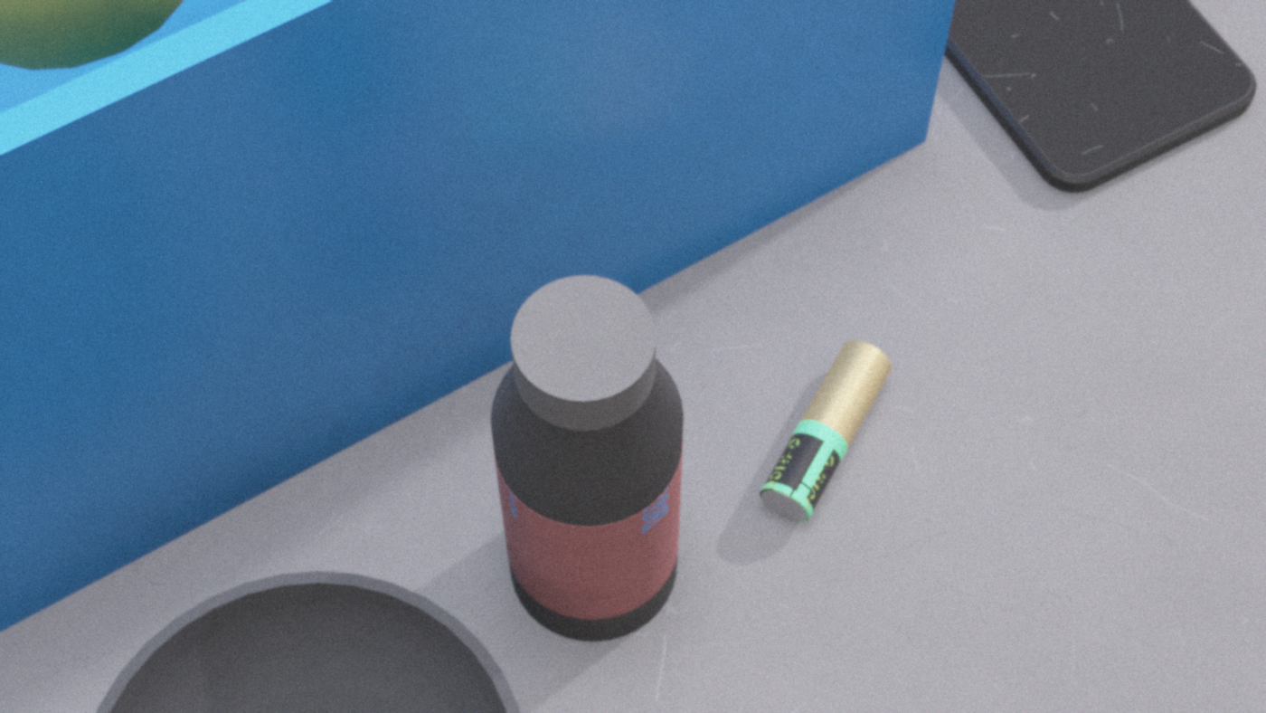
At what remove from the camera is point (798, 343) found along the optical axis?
555mm

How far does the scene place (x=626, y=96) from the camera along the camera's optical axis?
482 mm

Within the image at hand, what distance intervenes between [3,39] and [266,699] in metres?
0.168

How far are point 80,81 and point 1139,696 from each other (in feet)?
0.957

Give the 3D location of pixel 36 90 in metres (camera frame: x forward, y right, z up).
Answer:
(0.594, -0.173, 0.077)

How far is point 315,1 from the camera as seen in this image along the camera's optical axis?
39.7 centimetres

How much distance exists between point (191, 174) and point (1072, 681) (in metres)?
0.248

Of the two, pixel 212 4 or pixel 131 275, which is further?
pixel 212 4

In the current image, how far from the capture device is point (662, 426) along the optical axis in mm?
443

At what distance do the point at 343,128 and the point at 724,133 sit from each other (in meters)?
0.124

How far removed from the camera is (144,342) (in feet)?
1.481

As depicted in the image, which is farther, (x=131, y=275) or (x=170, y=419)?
(x=170, y=419)

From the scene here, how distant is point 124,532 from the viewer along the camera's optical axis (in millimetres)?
510

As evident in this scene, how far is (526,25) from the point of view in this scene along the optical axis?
1.439ft

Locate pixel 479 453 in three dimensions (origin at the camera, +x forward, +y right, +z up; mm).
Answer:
(539, -40, -26)

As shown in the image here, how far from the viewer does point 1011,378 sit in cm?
55.0

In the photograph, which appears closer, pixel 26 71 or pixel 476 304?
pixel 476 304

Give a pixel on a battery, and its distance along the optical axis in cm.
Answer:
(826, 431), 52.6 cm
